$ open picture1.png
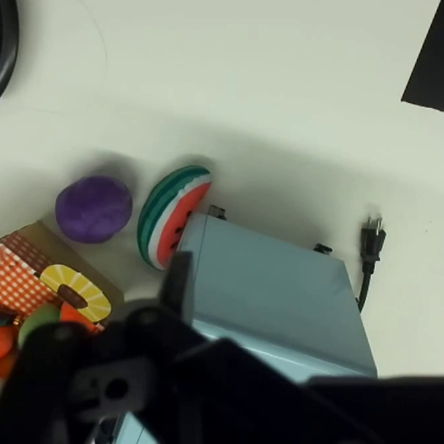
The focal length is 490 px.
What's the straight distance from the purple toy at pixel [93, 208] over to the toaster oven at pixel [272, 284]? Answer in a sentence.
The toaster oven at pixel [272, 284] lies at a distance from the purple toy at pixel [93, 208] of about 198 millimeters.
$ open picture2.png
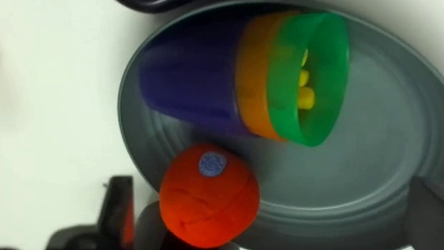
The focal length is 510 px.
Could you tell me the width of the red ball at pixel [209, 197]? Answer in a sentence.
The true width of the red ball at pixel [209, 197] is 78 millimeters.
